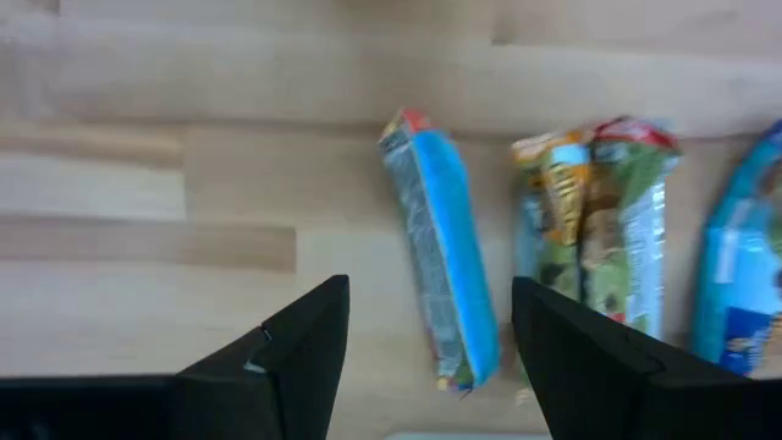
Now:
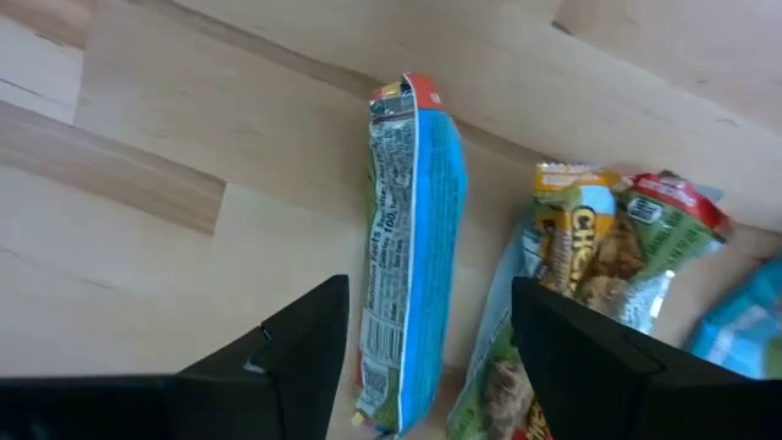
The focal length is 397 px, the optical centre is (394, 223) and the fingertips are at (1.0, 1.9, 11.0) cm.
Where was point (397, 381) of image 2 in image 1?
[462, 344]
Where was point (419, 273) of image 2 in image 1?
[451, 251]
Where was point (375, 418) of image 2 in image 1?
[457, 379]
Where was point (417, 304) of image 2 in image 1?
[457, 277]
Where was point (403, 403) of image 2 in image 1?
[472, 360]
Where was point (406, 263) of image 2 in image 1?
[438, 246]
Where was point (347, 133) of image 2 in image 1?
[370, 167]
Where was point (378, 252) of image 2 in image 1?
[417, 245]
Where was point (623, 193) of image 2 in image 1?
[591, 144]
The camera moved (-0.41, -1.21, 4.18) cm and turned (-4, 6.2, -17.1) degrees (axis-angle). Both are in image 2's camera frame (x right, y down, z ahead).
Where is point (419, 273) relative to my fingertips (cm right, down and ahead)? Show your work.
Match in image 1: (451, 251)
Lens distortion: small
Corrected for the turn = (451, 251) rotated by (4, -6.2, 17.1) degrees = (402, 232)
Shift in y = 232 - 273 = -41 px
Pixels from centre = 232 - 223 = 9 px
Depth = (focal length * move down - pixels from centre * move ahead) / shift = (397 * (-1.21) - 9 * 4.18) / (-41) = (-480.37 - 37.62) / (-41) = -517.99 / (-41) = 12.6 cm
Right of the camera = (x - centre x) * depth / focal length = (419 - 394) * 12.6 / 397 = 0.8 cm
Down from the camera = (y - centre y) * depth / focal length = (273 - 223) * 12.6 / 397 = 1.6 cm
Offset = (right, down, depth) - fingertips = (0.8, 1.6, 12.6) - (1.0, 1.9, 11.0) = (-0.2, -0.3, 1.6) cm
Would the fingertips close on that exact spot? no
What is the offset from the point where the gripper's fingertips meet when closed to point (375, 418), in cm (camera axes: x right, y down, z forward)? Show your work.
Match in image 1: (457, 379)
Lens distortion: small
Corrected for the turn = (457, 379) rotated by (4, -6.2, 17.1) degrees = (370, 352)
Shift in y = 352 - 418 = -66 px
Pixels from centre = 352 - 223 = 129 px
Depth = (focal length * move down - pixels from centre * move ahead) / shift = (397 * (-1.21) - 129 * 4.18) / (-66) = (-480.37 - 539.22) / (-66) = -1019.59 / (-66) = 15.4 cm
Right of the camera = (x - centre x) * depth / focal length = (375 - 394) * 15.4 / 397 = -0.7 cm
Down from the camera = (y - centre y) * depth / focal length = (418 - 223) * 15.4 / 397 = 7.6 cm
Offset = (right, down, depth) - fingertips = (-0.7, 7.6, 15.4) - (1.0, 1.9, 11.0) = (-1.7, 5.7, 4.4) cm
Would the fingertips close on that exact spot? no
